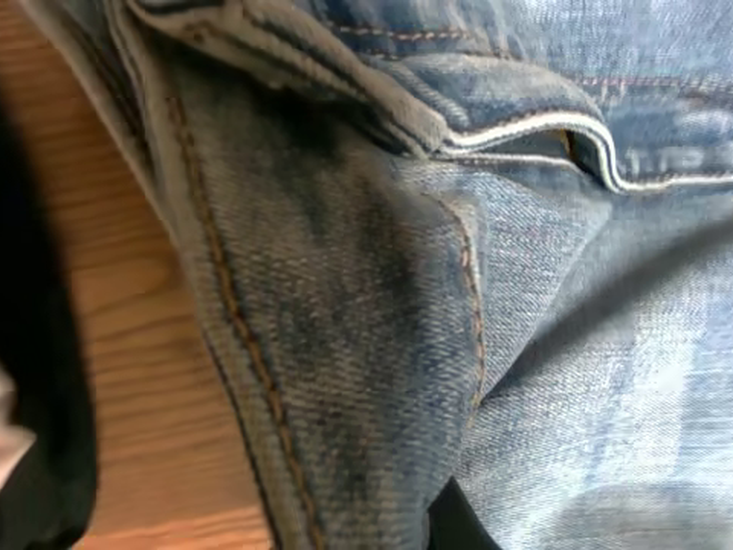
In the pointing direction, the distance still to close between the jaws and the jeans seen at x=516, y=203 is 10 centimetres.
Centering the tool tip on the jeans calls for a sideways translation of 5 centimetres to the right.
